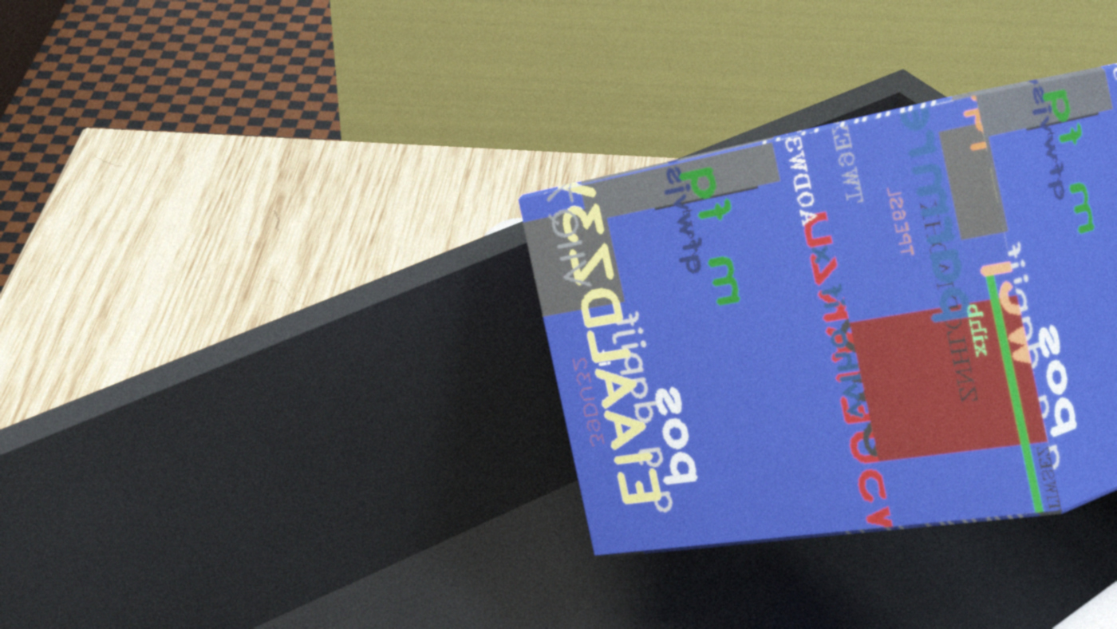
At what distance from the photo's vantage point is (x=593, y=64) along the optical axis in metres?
1.121

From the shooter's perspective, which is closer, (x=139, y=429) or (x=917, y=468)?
(x=917, y=468)

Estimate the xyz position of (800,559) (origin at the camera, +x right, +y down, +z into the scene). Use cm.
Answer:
(5.4, 5.5, 58.7)

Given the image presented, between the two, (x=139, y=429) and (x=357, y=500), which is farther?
(x=357, y=500)

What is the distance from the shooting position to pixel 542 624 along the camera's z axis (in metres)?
0.572

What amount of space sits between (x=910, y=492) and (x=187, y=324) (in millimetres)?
245

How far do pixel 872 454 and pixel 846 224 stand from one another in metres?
0.043

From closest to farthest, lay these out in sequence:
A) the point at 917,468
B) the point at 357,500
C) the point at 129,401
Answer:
1. the point at 917,468
2. the point at 129,401
3. the point at 357,500

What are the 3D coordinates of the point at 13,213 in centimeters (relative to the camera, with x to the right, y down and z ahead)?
(-48.5, -9.0, 233.9)

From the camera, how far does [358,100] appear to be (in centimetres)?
114.7

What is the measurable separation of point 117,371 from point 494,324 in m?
0.127

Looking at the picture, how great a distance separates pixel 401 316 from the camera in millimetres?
552

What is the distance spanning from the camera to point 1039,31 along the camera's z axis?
3.559 ft

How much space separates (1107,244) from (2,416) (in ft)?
0.932

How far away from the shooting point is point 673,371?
1.695 ft

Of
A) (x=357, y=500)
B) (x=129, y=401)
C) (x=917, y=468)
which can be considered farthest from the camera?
(x=357, y=500)

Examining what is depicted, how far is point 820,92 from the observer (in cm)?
111.5

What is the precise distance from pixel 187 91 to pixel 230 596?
197.5cm

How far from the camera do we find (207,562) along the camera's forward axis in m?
0.555

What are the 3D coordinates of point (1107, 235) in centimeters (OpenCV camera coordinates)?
(10.1, -1.5, 48.7)

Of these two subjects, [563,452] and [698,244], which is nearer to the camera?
[698,244]

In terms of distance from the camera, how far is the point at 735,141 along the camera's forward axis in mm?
593

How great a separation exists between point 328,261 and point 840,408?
0.753 feet
